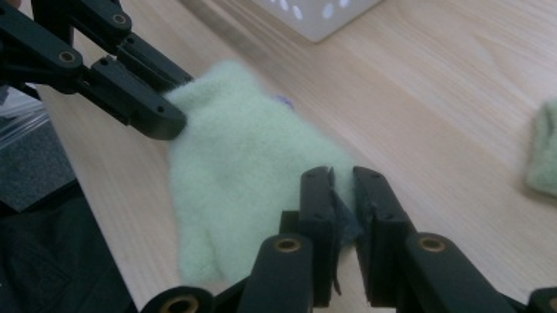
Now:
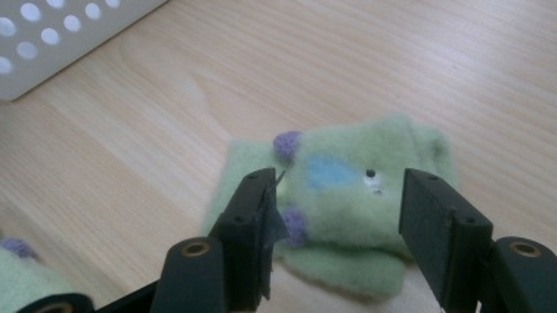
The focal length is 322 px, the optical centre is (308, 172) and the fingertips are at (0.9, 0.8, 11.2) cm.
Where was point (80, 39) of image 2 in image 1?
out of view
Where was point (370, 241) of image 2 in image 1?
out of view
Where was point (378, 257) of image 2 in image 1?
out of view
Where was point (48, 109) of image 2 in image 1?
[346, 53]
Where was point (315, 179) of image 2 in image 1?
out of view
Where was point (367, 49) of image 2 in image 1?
out of view
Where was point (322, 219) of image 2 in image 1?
out of view
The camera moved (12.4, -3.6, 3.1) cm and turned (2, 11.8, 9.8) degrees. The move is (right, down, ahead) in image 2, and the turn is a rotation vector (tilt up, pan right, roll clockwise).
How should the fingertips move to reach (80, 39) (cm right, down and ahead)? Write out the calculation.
Same point in image 1: out of view, so can't triangulate
Depth ≈ 20.4 cm
Right of the camera ≈ -14.6 cm
Down from the camera ≈ -8.6 cm
From the fingertips = (right, down, depth) − fingertips = (-14.6, -8.6, 20.4) − (0.9, 0.8, 11.2) = (-15.5, -9.4, 9.2) cm
Would the fingertips close on that exact spot? no
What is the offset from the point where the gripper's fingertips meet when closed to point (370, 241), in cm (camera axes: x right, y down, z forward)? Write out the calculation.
Same point in image 1: out of view, so can't triangulate
Depth ≈ 13.3 cm
Right of the camera = (x − centre x) × depth ÷ focal length = (370 − 308) × 13.3 ÷ 322 = 2.6 cm
Down from the camera = (y − centre y) × depth ÷ focal length = (241 − 172) × 13.3 ÷ 322 = 2.9 cm
From the fingertips = (right, down, depth) − fingertips = (2.6, 2.9, 13.3) − (0.9, 0.8, 11.2) = (1.7, 2.1, 2.1) cm
Would the fingertips close on that exact spot? no
